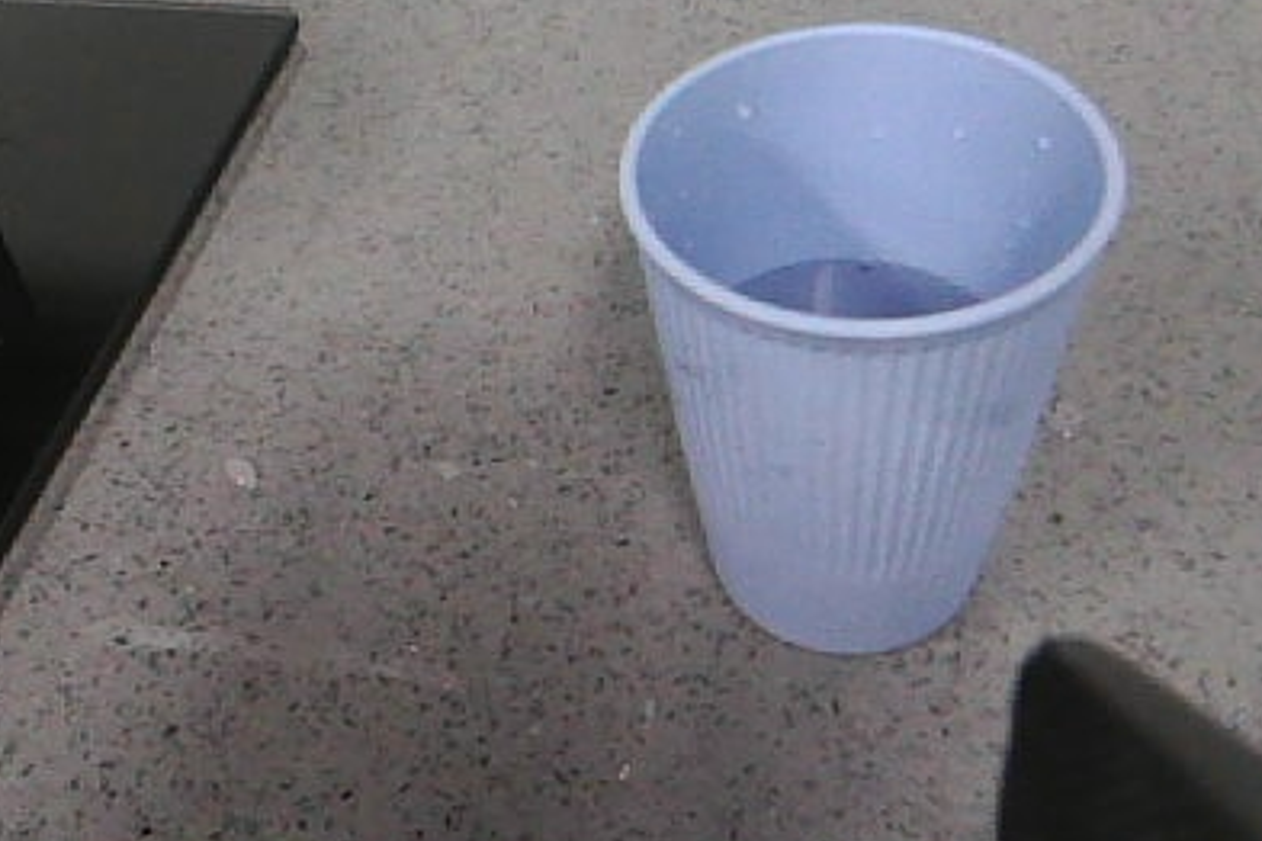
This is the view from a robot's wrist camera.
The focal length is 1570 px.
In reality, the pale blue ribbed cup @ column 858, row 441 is 7.5 cm wide.
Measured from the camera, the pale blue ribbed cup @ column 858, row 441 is 25.7 cm away.
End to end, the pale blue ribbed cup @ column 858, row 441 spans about 11.4 cm.
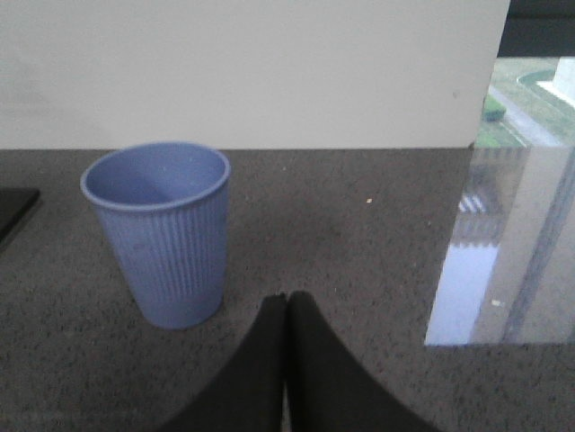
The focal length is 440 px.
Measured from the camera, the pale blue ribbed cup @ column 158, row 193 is 29.2 cm away.
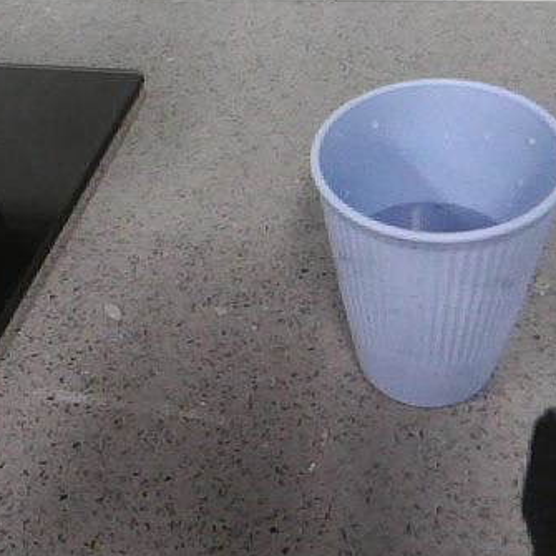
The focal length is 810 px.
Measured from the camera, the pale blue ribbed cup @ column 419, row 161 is 30.0 cm away.
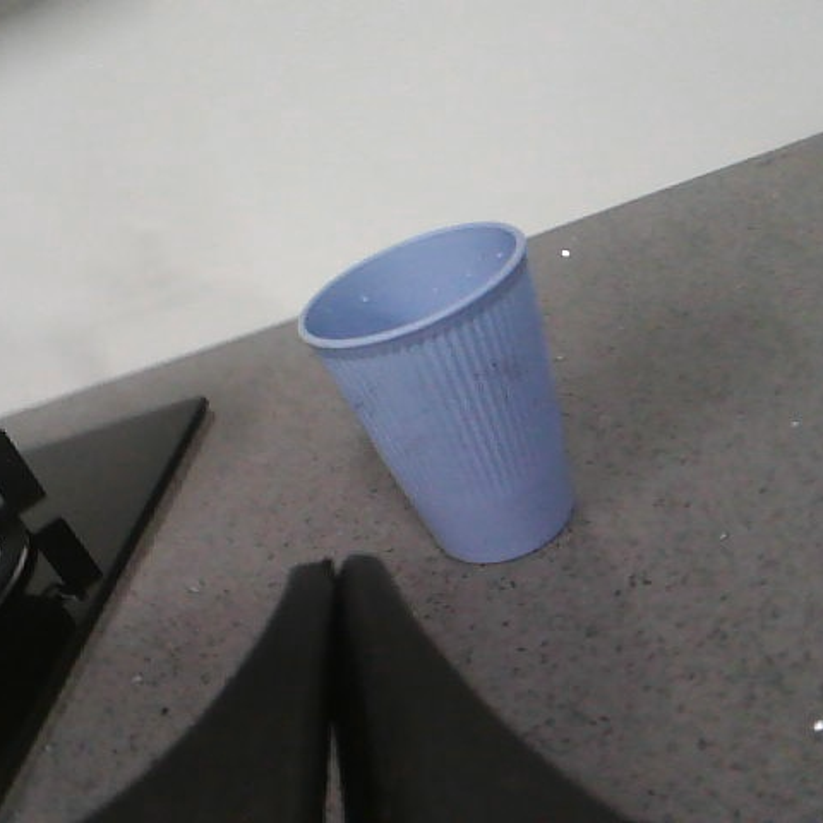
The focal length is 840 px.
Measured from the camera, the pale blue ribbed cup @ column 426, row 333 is 24.8 cm away.
